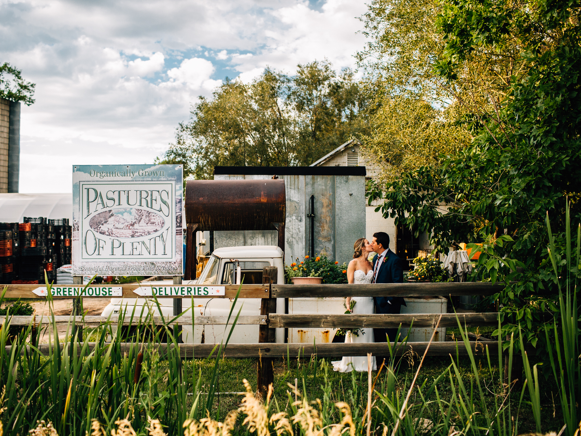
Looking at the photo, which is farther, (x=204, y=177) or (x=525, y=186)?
(x=204, y=177)

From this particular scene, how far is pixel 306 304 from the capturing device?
5.17 meters

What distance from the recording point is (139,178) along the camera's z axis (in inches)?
165

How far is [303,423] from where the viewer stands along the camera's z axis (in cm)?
125

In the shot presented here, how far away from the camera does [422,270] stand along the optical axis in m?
7.06

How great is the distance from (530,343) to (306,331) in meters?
2.45

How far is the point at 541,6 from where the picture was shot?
3.98 meters

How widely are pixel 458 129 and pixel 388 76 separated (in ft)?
15.4

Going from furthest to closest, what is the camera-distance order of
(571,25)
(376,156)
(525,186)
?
(376,156), (571,25), (525,186)

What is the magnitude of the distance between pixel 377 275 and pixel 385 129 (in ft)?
33.0

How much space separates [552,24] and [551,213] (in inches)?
71.8

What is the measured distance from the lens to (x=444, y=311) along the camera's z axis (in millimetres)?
5330

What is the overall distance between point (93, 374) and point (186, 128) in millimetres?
28251

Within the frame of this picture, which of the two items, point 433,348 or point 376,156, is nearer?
point 433,348

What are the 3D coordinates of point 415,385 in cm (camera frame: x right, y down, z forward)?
(125, 168, 410)

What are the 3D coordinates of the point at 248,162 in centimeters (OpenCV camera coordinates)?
(-284, -368, 2705)

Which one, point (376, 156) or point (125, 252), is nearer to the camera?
point (125, 252)

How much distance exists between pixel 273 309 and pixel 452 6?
3730mm

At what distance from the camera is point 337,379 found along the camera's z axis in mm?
4644

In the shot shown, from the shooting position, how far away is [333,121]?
1158 inches

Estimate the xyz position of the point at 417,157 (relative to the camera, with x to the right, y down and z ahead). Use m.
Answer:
(3.93, -1.89, 12.69)

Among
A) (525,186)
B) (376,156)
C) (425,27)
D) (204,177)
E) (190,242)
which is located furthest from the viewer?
(204,177)

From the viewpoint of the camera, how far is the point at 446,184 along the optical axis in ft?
16.0
